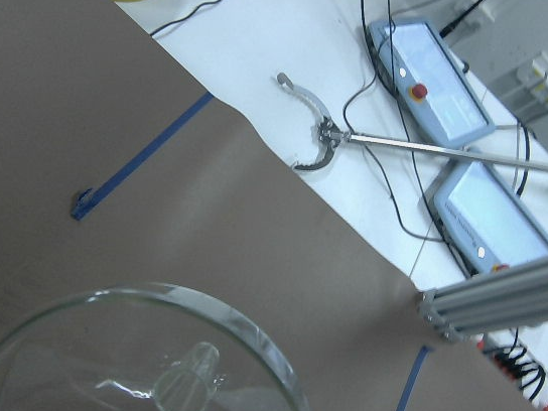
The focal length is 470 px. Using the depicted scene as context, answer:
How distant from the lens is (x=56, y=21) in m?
0.494

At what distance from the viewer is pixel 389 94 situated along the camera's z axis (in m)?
0.905

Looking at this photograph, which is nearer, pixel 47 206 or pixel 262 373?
pixel 262 373

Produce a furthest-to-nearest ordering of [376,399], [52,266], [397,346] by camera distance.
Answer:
[397,346], [376,399], [52,266]

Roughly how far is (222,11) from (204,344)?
67.6 centimetres

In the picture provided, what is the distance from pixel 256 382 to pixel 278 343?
0.914 ft

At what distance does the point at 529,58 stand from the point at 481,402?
80.13 inches

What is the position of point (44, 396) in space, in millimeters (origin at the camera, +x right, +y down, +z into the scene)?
(-100, 83, 206)

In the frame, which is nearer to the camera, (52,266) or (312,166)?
(52,266)

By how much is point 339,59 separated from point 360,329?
1.758 ft

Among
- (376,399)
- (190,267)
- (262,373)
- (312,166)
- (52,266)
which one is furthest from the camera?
(312,166)

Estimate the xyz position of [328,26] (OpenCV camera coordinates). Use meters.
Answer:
(0.106, -0.344, 0.896)

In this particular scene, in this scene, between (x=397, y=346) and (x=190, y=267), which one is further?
(x=397, y=346)

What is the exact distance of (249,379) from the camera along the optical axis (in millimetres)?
211

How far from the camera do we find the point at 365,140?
782 millimetres

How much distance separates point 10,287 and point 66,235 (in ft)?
0.203

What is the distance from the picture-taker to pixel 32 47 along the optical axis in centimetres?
47.1

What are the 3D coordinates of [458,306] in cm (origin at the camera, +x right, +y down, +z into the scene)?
(21.8, 11.9, 55.3)

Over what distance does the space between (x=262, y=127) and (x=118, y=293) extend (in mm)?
528

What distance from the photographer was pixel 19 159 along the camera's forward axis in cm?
42.4

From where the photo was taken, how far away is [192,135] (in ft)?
1.715

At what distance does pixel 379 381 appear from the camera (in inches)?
20.61

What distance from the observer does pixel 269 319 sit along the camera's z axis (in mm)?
485
